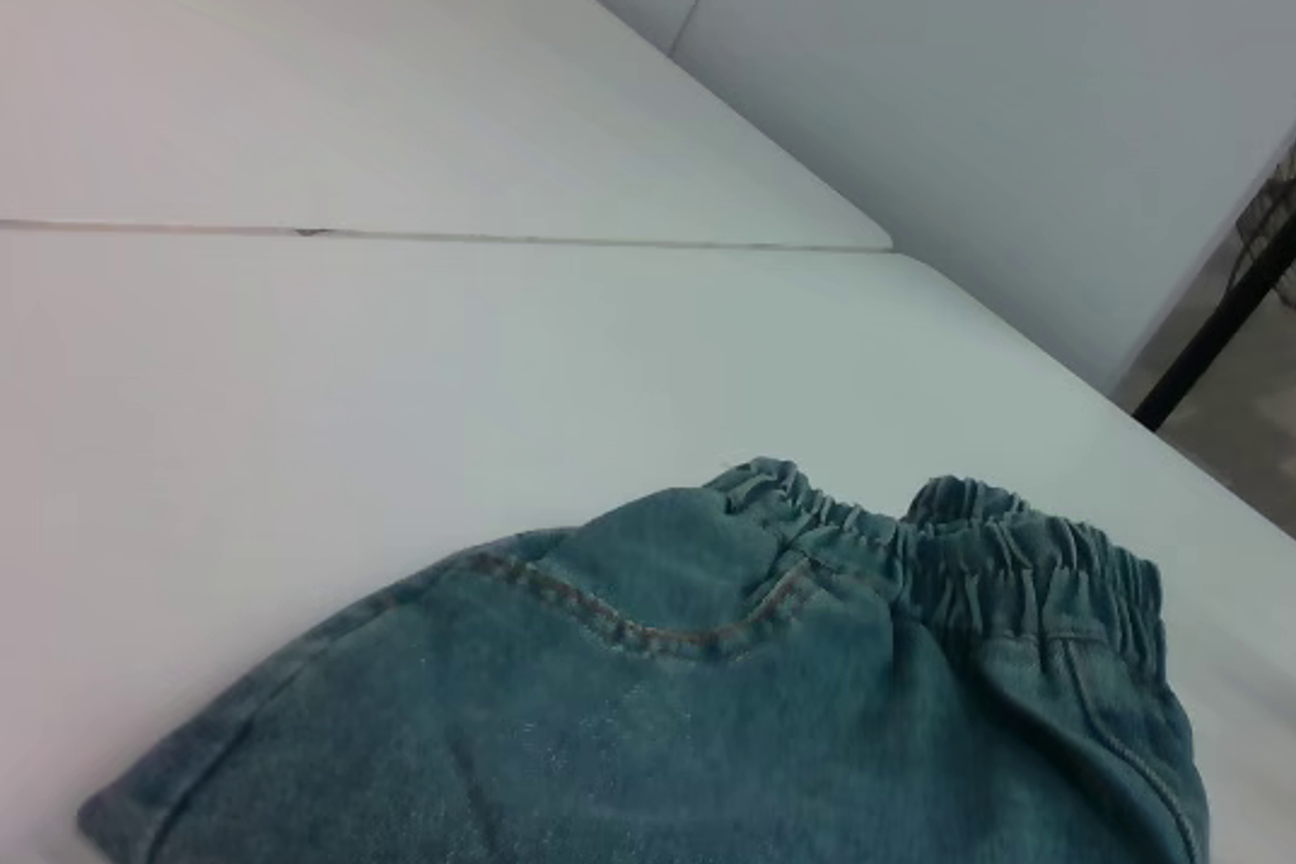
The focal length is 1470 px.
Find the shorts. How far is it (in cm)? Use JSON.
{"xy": [703, 807], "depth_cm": 30.6}
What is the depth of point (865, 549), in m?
0.411
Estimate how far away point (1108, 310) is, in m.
0.894
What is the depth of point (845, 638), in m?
0.380
